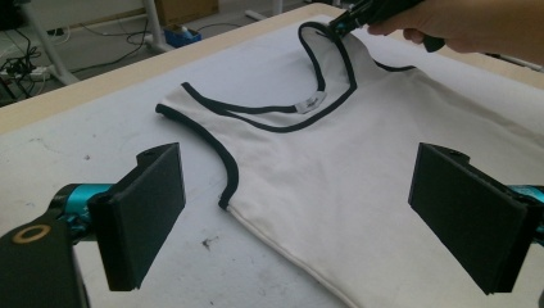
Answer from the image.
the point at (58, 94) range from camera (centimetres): 37
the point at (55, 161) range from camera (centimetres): 27
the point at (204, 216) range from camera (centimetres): 23
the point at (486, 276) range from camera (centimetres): 7
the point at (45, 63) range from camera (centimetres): 159
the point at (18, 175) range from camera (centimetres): 25
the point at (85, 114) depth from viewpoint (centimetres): 32
